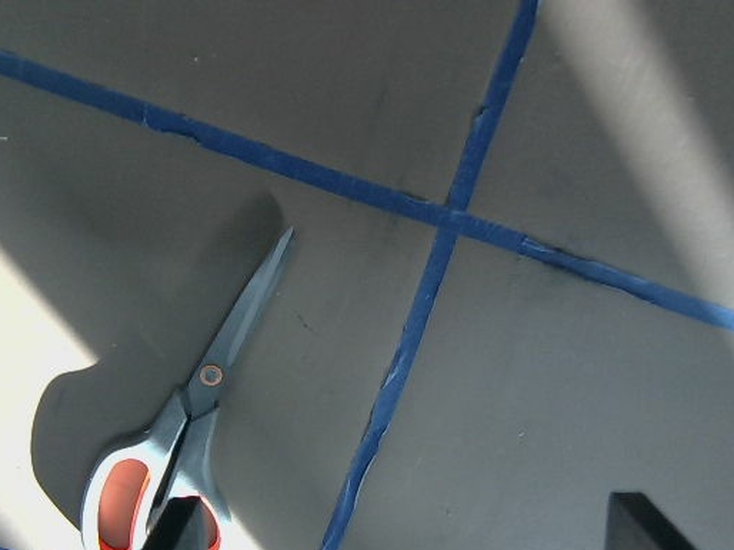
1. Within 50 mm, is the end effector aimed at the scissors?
no
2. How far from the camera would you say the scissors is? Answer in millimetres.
324 mm
